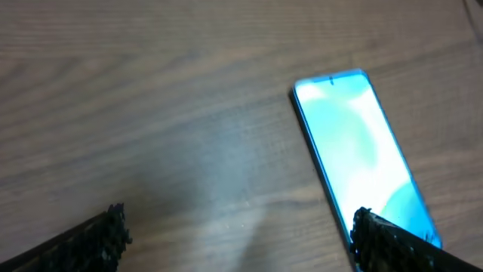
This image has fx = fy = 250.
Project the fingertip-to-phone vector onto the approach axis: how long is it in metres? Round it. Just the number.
0.09
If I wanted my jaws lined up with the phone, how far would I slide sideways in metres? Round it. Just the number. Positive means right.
+0.09
